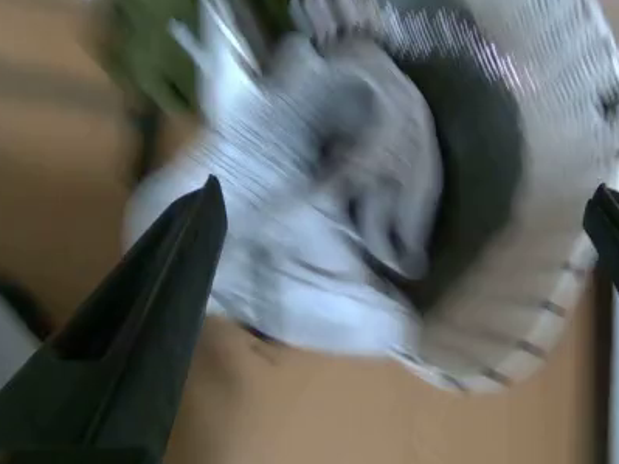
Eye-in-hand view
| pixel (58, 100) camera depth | 720 millimetres |
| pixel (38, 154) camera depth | 706 millimetres |
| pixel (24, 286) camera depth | 683 millimetres |
